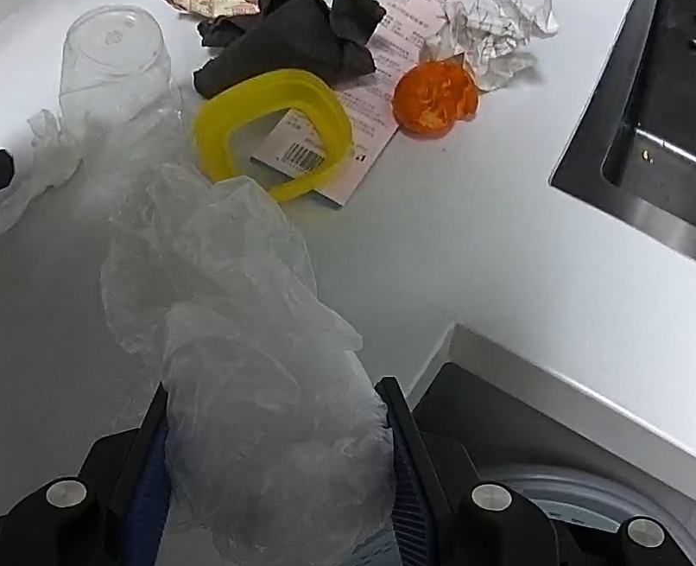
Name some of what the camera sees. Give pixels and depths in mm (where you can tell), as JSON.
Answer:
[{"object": "crumpled clear plastic bag", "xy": [249, 359]}, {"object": "orange peel", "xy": [435, 95], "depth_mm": 257}, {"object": "receipt", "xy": [396, 47], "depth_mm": 299}]

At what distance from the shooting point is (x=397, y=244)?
238mm

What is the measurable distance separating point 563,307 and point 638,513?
0.385ft

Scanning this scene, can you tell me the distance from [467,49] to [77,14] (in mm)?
396

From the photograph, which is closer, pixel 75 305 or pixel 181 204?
pixel 181 204

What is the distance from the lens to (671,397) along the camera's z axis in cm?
18.7

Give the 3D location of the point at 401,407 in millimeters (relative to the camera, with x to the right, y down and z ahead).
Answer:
(11, 25, 106)

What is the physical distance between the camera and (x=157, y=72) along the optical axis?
0.245 m

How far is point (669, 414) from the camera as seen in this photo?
183 mm

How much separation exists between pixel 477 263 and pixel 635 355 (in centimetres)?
8.1

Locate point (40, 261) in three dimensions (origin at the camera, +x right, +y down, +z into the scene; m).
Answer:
(-0.162, -0.011, 0.247)

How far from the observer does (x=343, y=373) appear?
106 millimetres

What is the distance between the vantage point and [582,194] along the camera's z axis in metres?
0.249

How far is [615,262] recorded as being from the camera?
8.87 inches

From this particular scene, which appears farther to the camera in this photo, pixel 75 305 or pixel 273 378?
pixel 75 305

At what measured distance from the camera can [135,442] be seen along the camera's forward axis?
87 millimetres

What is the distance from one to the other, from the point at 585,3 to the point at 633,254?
262mm

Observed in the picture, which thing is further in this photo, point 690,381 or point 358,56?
point 358,56
